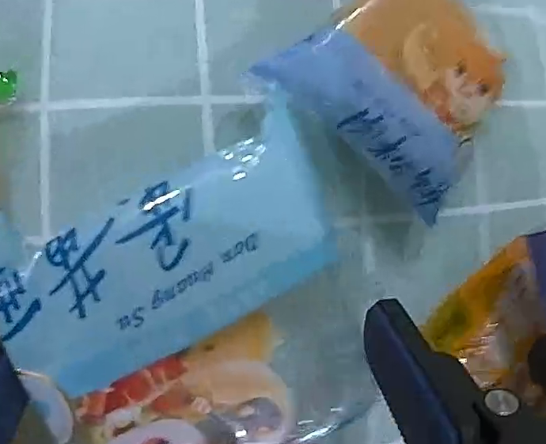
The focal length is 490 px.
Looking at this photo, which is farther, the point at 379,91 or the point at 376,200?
the point at 376,200

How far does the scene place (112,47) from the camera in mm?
125

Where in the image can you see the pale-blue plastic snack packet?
[167,267]

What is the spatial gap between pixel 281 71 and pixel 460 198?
0.244 feet

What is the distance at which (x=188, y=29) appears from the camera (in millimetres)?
131

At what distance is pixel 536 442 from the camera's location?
71 mm

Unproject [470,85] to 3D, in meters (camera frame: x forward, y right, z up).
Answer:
(0.129, 0.058, 0.037)

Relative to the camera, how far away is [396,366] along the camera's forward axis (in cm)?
10.1

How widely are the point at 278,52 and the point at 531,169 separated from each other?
10.5 cm

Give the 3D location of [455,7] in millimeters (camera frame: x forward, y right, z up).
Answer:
(130, 58, 63)

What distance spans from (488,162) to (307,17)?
0.262 feet

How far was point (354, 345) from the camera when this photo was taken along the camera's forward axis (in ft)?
0.465

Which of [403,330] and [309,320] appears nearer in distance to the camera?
[403,330]

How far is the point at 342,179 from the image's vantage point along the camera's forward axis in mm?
142

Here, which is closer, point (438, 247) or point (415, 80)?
point (415, 80)

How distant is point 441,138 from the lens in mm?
126

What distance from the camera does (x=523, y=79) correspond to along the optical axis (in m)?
0.166
